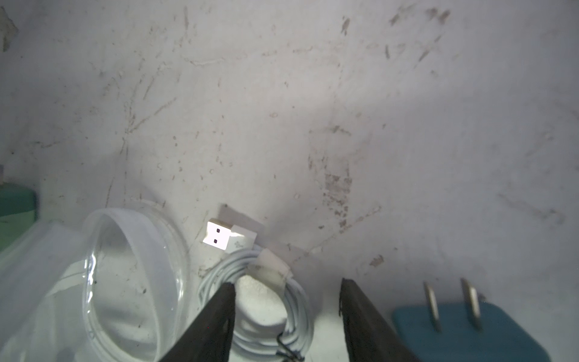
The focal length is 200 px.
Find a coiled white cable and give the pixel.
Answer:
[302,315]

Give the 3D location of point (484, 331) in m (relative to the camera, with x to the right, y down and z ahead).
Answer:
(0.070, 0.051, 0.071)

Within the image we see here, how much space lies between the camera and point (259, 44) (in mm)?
101

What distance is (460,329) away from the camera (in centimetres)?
7.4

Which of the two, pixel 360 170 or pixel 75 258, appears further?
pixel 75 258

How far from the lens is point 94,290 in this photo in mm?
140

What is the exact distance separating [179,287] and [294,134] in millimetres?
109

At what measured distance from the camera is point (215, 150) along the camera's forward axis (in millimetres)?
111

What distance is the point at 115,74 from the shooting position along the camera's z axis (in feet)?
0.406

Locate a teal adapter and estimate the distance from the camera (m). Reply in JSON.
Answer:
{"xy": [454, 332], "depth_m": 0.074}

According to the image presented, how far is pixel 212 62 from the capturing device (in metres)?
0.108

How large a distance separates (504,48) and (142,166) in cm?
18.2

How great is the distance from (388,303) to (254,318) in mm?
70

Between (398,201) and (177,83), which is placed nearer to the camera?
(398,201)

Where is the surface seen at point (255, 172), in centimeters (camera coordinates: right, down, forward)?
(-1.6, -0.2, 10.6)

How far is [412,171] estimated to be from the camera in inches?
3.48

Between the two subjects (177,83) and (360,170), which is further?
(177,83)

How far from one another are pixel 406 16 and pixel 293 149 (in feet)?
0.230

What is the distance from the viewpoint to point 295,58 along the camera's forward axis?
0.097 meters
